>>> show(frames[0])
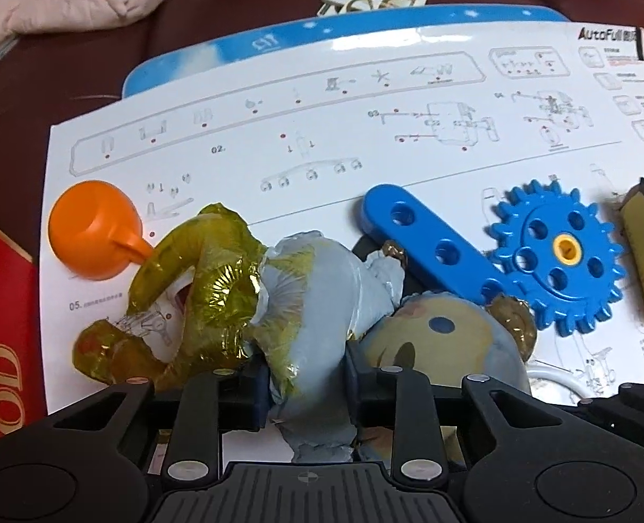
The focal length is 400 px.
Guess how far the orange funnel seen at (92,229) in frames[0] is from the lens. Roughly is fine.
0.22 meters
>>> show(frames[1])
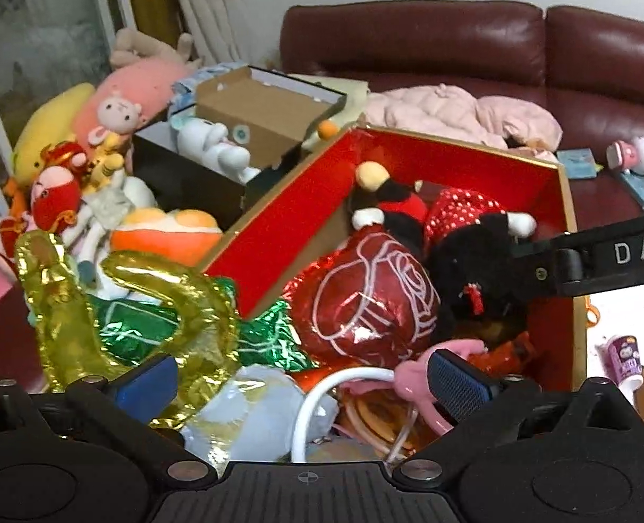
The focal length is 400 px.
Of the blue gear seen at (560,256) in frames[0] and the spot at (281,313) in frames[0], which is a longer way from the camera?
The blue gear seen at (560,256) in frames[0]
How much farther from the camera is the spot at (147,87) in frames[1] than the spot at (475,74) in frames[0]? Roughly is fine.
0.68 meters
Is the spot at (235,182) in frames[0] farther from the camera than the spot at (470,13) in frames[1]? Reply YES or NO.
NO
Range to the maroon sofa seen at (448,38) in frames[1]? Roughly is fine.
1.03 meters
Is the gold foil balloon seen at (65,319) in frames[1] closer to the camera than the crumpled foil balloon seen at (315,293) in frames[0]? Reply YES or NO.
NO
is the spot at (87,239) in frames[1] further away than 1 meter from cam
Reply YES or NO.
NO
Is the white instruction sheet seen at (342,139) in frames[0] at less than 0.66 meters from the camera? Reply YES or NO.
YES
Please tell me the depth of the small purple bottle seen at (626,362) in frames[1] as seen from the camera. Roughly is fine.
0.36 meters
